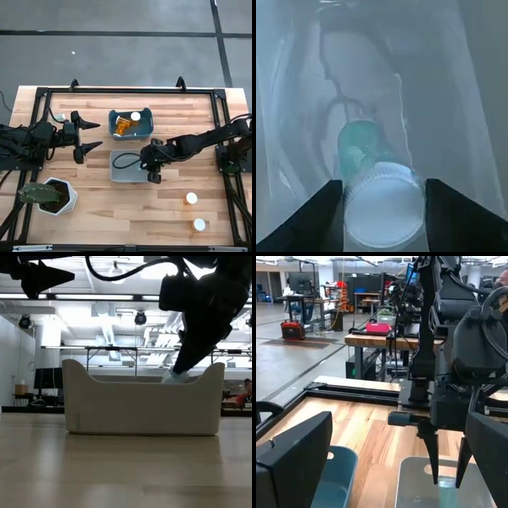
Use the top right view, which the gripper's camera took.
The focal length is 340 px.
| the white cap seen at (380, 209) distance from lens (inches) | 4.1 |
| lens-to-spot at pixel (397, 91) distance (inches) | 7.7 |
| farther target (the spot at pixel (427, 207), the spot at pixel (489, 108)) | spot at pixel (489, 108) |
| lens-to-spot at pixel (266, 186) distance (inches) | 7.1 |
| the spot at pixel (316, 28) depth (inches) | 8.0 |
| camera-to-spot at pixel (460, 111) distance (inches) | 7.6 |
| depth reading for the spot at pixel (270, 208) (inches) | 7.1 |
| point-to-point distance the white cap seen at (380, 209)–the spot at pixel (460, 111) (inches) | 4.1 |
